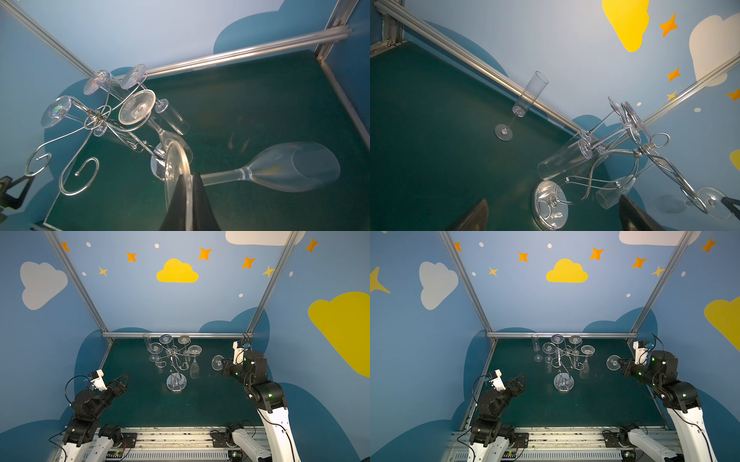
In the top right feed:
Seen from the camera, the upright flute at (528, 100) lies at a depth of 38.1 centimeters.
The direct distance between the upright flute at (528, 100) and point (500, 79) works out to 23.2 centimeters.
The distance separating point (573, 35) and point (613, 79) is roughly 28.8 centimeters.
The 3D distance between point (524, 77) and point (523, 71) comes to 2.5 centimeters.
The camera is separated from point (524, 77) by 57.9 centimeters.
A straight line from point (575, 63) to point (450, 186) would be 57.7 centimeters long.
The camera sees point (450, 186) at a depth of 28.6 centimeters.
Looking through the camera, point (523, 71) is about 56.1 centimeters away.
